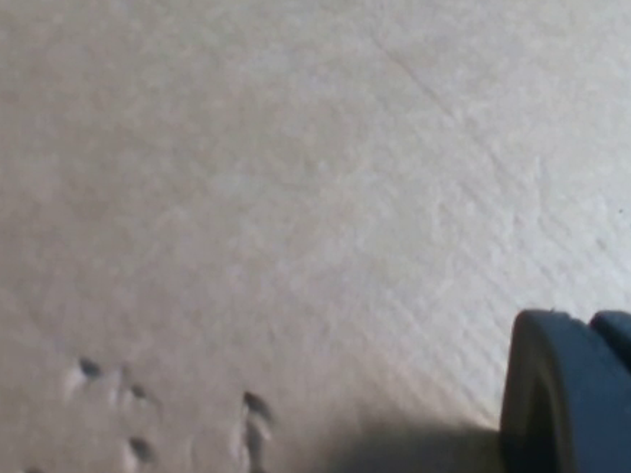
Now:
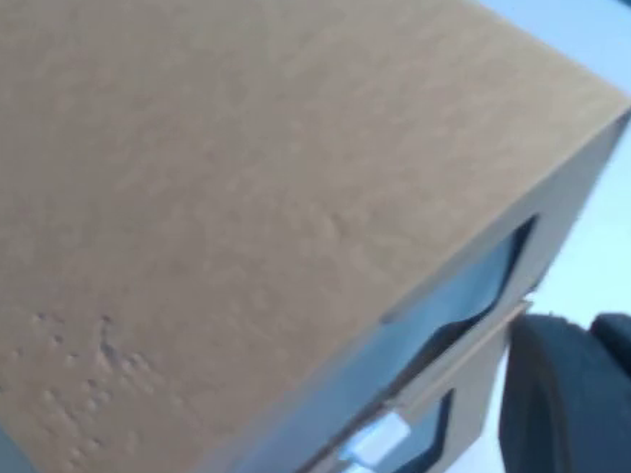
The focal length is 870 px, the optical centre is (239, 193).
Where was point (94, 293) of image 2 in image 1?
[216, 322]
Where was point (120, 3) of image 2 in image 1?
out of view
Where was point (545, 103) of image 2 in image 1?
out of view
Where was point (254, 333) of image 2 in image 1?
out of view
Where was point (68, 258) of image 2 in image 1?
[145, 216]
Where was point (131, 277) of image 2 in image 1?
[296, 292]
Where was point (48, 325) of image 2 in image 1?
[104, 400]
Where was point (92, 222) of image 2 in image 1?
[194, 135]
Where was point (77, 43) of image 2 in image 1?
out of view
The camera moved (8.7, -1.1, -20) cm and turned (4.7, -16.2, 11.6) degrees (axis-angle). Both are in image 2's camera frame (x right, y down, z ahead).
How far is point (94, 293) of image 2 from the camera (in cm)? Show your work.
In image 1: (216, 322)
Lens distortion: small
With the camera's turn undone = (216, 322) rotated by (-4.7, 16.2, -11.6) degrees = (503, 379)
Disparity in x = 503 - 94 = 409 px
Pixels from centre = 503 - 239 = 264 px
Depth = (focal length × move right - pixels from centre × move ahead) / disparity = (870 × 8.7 - 264 × (-20)) / 409 = (7569 - (-5280)) / 409 = 12849 / 409 = 31.4 cm
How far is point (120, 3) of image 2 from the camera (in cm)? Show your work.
In image 1: out of view, so can't triangulate
Depth by eye ≈ 41.9 cm
